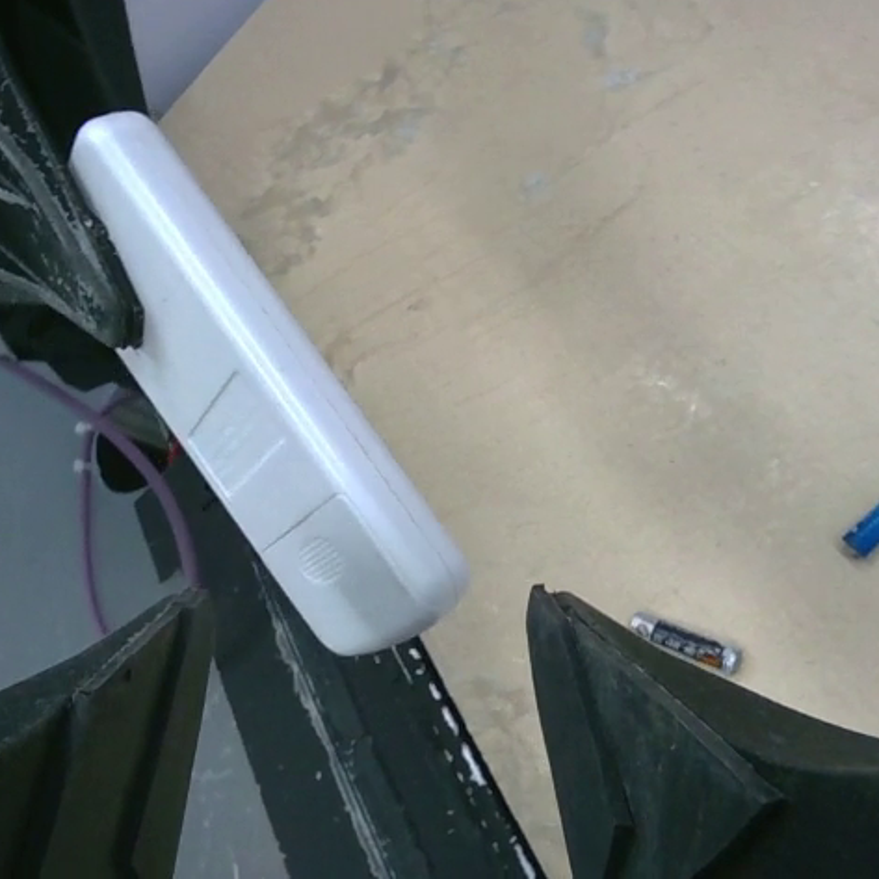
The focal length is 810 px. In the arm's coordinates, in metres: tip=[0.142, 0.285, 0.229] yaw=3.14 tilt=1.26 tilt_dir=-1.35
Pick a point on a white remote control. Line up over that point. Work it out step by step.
White remote control: at (329, 511)
Spot straight below the gripper: (435, 606)
Offset right in the picture ≈ -0.019 m
Offset up in the picture ≈ 0.020 m
Picture right, in the arm's axes = (cos(yaw), sin(yaw)) = (cos(3.14), sin(3.14)) = (-1.000, 0.002)
Picture up, in the arm's axes = (-sin(yaw), cos(yaw)) = (-0.002, -1.000)
Move = offset right × picture right + offset up × picture up = -0.019 × (-1.000, 0.002) + 0.020 × (-0.002, -1.000) = (0.019, -0.020) m
Goal = tip + move = (0.142, 0.285) + (0.019, -0.020) = (0.161, 0.265) m
Distance to move = √(0.019² + (-0.020)²) = 0.028 m
Lined up before the move (within 0.02 m)? 0.028 ≥ 0.02, so no
